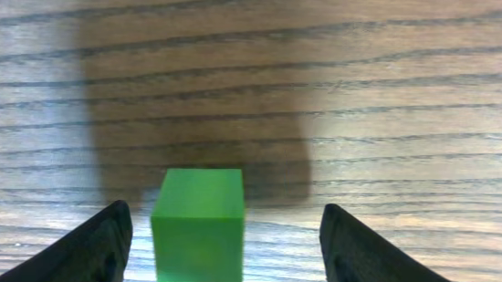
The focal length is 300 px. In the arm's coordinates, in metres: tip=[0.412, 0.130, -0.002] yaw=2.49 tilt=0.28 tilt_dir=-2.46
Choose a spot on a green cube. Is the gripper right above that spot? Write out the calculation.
Green cube: at (200, 225)
Going straight down, the gripper lands at: (227, 215)
Gap right in the picture ≈ -0.007 m
Gap up in the picture ≈ 0.008 m, ignoring height (the point only appears below the landing spot because of the viewpoint)
Picture right, in the arm's axes = (cos(yaw), sin(yaw)) = (cos(2.49), sin(2.49)) = (-0.795, 0.606)
Picture up, in the arm's axes = (-sin(yaw), cos(yaw)) = (-0.606, -0.795)
Move = gap right × picture right + gap up × picture up = -0.007 × (-0.795, 0.606) + 0.008 × (-0.606, -0.795) = (0.001, -0.011) m
New position = tip + move = (0.412, 0.130) + (0.001, -0.011) = (0.413, 0.119) m
Distance to move = √(0.001² + (-0.011)²) = 0.011 m
Lined up (within 0.02 m)? 0.011 < 0.02, so yes
